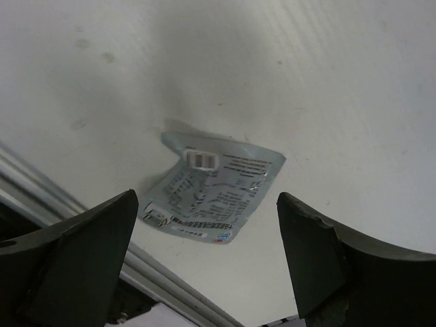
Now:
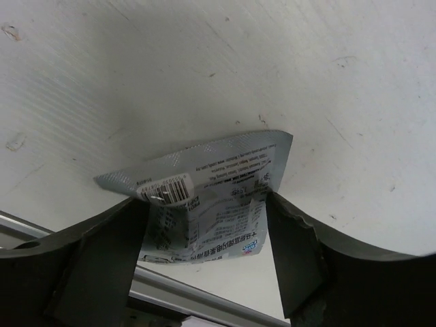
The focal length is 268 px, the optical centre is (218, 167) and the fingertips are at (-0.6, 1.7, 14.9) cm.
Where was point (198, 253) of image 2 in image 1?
[191, 220]
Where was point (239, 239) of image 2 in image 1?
[220, 225]
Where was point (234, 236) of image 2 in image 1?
[218, 220]
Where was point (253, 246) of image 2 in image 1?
[225, 237]
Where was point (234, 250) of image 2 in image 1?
[212, 234]
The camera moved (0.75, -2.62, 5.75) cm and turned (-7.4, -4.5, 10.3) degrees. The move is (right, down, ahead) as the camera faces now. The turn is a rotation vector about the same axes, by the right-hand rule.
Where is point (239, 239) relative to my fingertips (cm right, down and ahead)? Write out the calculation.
In image 1: (220, 225)
Lens distortion: small
With the camera's turn undone = (220, 225) rotated by (7.4, 4.5, -10.3) degrees = (248, 187)
Parallax in y = 187 − 239 = -52 px
Pixels from centre = 187 − 167 = 20 px
Depth = (focal length × move down − pixels from centre × move ahead) ÷ parallax = (268 × (-2.62) − 20 × 5.75) ÷ (-52) = (-702.16 − 115) ÷ (-52) = -817.16 ÷ (-52) = 15.7 cm
Right of the camera = (x − centre x) × depth ÷ focal length = (239 − 218) × 15.7 ÷ 268 = 1.2 cm
Down from the camera = (y − centre y) × depth ÷ focal length = (239 − 167) × 15.7 ÷ 268 = 4.2 cm
From the fingertips = (right, down, depth) − fingertips = (1.2, 4.2, 15.7) − (-0.6, 1.7, 14.9) = (1.8, 2.5, 0.8) cm
Is that point where the fingertips would close? no
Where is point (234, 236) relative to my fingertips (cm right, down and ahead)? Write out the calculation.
In image 1: (218, 220)
Lens distortion: small
With the camera's turn undone = (218, 220) rotated by (7.4, 4.5, -10.3) degrees = (245, 182)
Parallax in y = 182 − 236 = -54 px
Pixels from centre = 182 − 167 = 15 px
Depth = (focal length × move down − pixels from centre × move ahead) ÷ parallax = (268 × (-2.62) − 15 × 5.75) ÷ (-54) = (-702.16 − 86.25) ÷ (-54) = -788.41 ÷ (-54) = 14.6 cm
Right of the camera = (x − centre x) × depth ÷ focal length = (234 − 218) × 14.6 ÷ 268 = 0.9 cm
Down from the camera = (y − centre y) × depth ÷ focal length = (236 − 167) × 14.6 ÷ 268 = 3.8 cm
From the fingertips = (right, down, depth) − fingertips = (0.9, 3.8, 14.6) − (-0.6, 1.7, 14.9) = (1.5, 2.1, -0.3) cm
Is that point where the fingertips would close? maybe
